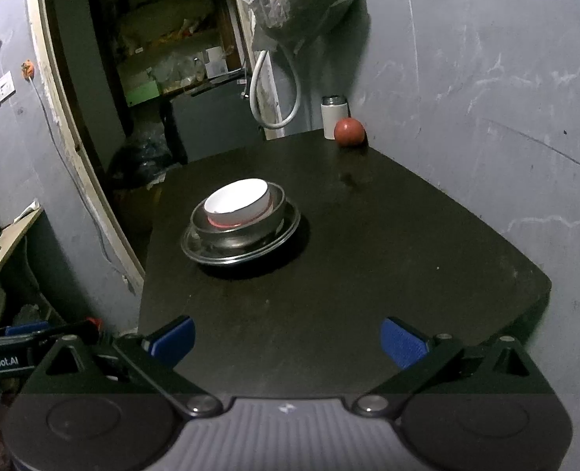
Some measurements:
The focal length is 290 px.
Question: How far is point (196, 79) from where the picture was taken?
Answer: 182.8 centimetres

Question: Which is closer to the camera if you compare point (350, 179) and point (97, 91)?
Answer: Point (350, 179)

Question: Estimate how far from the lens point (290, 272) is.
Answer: 34.8 centimetres

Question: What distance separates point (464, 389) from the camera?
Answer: 5.2 centimetres

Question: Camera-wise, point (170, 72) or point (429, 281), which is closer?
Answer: Point (429, 281)

